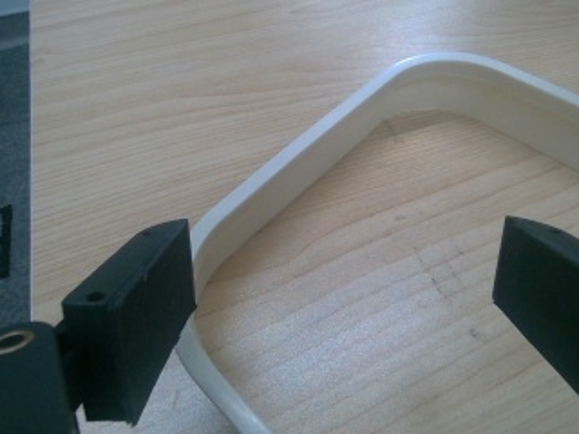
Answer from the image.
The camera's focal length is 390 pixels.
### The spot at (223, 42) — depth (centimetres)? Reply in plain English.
The spot at (223, 42) has a depth from the camera of 23.8 cm.

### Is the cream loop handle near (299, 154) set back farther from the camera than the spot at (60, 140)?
No.

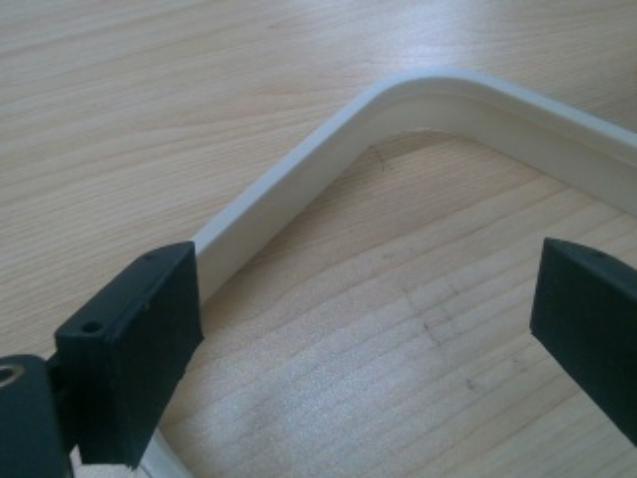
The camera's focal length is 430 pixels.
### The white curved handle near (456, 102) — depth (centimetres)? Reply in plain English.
The white curved handle near (456, 102) has a depth from the camera of 18.1 cm.

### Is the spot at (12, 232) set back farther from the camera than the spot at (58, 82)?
No.

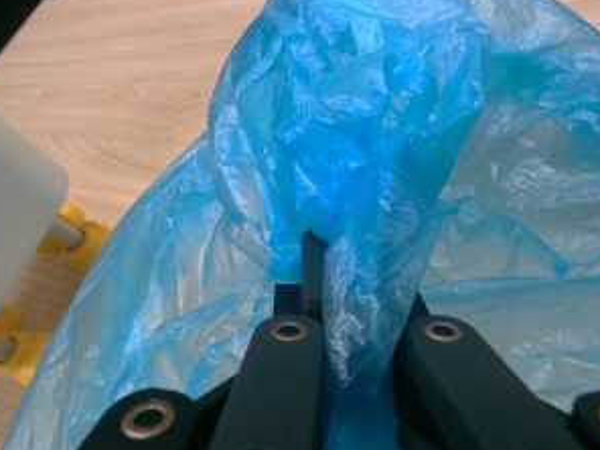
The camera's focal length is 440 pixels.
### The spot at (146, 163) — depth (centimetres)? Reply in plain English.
The spot at (146, 163) has a depth from the camera of 33.8 cm.

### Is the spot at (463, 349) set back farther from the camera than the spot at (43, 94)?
No.

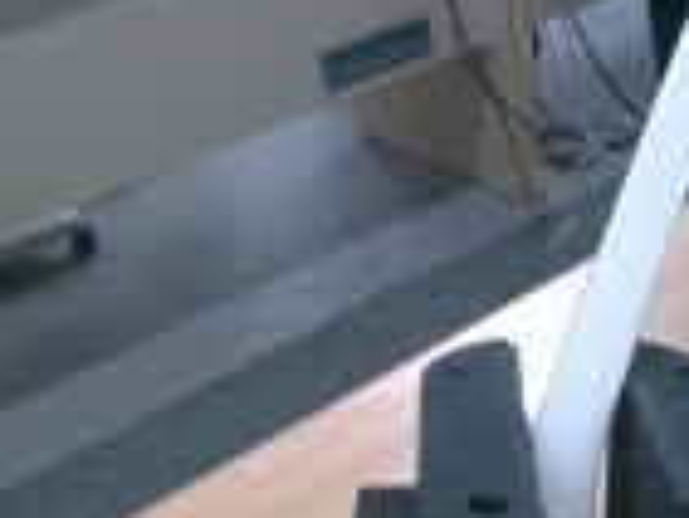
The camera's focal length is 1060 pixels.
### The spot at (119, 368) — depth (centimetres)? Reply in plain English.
The spot at (119, 368) has a depth from the camera of 170.3 cm.

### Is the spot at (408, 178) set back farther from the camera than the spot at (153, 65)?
Yes.

